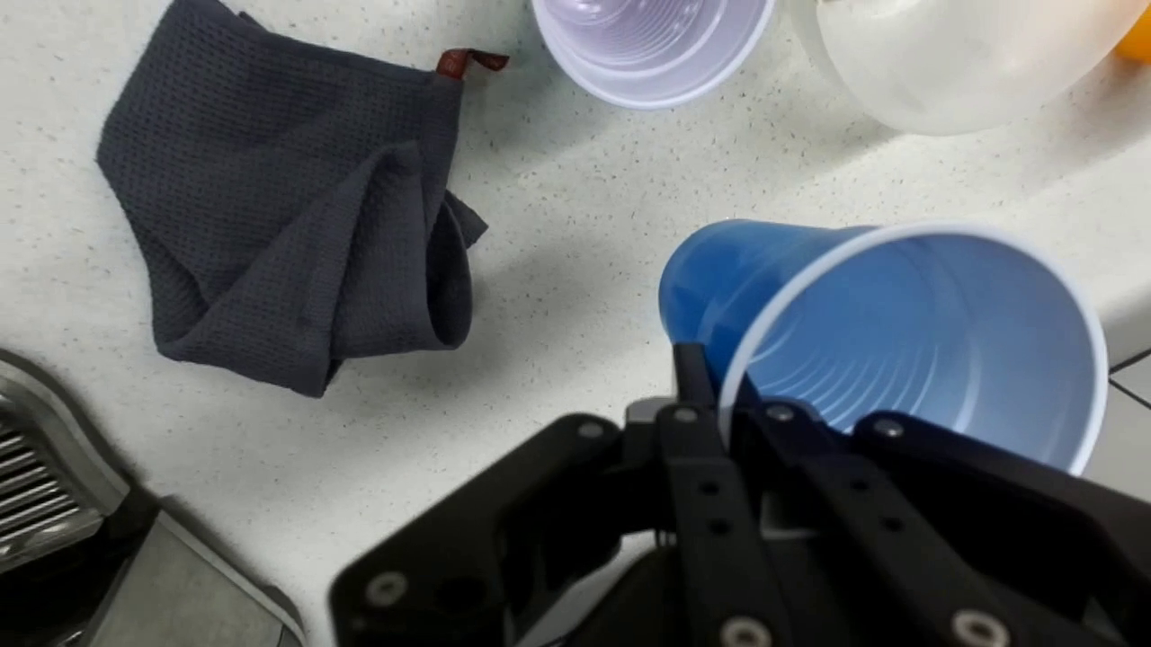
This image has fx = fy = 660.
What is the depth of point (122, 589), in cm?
35.4
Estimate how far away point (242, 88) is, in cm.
30.4
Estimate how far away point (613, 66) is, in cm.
27.8
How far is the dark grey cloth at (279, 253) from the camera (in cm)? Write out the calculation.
Physical size ~ 17.8 cm
Endpoints: (247, 375), (334, 50)
Apparent size = sqrt((334 - 247)**2 + (375 - 50)**2) = 336 px
Depth = focal length * physical size / apparent size = 660 * 17.8 / 336 = 35.0 cm
